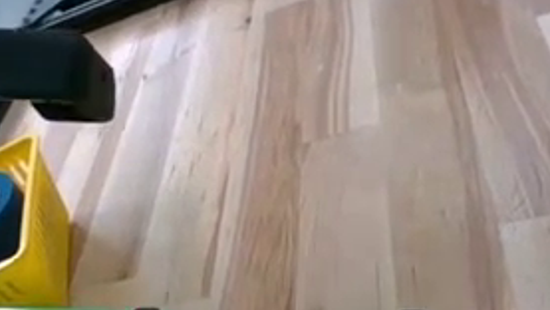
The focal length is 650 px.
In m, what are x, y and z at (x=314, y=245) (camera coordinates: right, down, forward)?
(0.019, 0.044, 0.313)

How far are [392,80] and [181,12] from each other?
26.7 centimetres

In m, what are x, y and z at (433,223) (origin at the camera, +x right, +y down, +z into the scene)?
(0.071, 0.032, 0.296)

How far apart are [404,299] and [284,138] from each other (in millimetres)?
146

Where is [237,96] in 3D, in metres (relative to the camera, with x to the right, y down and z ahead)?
(-0.026, -0.039, 0.445)

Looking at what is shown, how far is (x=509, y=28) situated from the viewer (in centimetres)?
38.8

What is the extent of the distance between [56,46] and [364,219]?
0.160m

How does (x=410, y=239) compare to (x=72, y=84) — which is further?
(x=410, y=239)

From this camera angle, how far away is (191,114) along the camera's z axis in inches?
17.80

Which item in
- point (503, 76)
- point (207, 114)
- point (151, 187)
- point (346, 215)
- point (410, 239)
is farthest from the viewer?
point (207, 114)

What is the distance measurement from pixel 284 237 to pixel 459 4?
0.663ft

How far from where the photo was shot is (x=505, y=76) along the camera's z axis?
0.356m

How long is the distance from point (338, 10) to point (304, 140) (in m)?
0.142

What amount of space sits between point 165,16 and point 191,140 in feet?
0.698

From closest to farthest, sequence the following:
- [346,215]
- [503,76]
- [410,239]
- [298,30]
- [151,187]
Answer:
[410,239]
[346,215]
[503,76]
[151,187]
[298,30]

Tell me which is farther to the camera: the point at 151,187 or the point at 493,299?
the point at 151,187

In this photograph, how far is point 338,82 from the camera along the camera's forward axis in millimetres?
412

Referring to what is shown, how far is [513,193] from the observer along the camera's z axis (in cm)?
29.2

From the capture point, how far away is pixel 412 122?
1.170ft

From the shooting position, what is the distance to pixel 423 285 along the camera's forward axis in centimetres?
27.2

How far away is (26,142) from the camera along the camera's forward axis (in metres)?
0.388

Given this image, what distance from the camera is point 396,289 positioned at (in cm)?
27.6

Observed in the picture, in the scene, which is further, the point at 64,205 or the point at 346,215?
the point at 64,205
